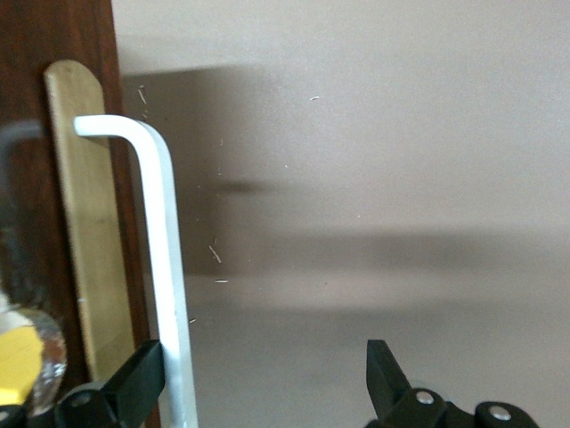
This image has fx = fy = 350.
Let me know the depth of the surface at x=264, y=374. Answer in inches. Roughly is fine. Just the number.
12
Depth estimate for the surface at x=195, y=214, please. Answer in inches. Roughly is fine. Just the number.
11
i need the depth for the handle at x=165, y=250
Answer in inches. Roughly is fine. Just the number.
5
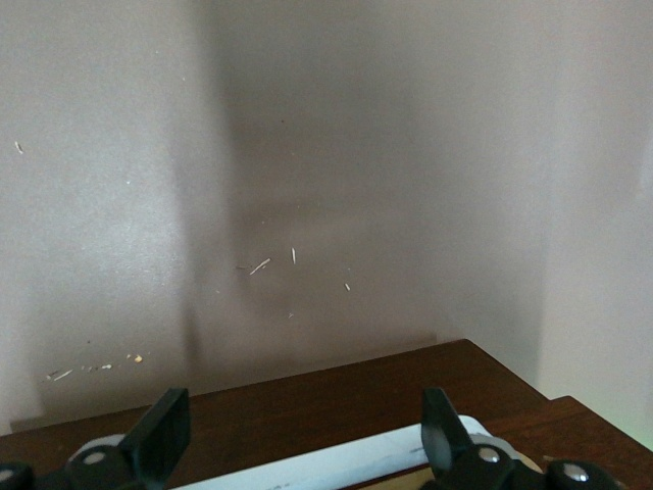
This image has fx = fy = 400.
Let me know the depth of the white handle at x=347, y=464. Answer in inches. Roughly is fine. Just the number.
7
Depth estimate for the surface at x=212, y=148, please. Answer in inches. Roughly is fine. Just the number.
10
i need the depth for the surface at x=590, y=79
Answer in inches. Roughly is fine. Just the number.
12
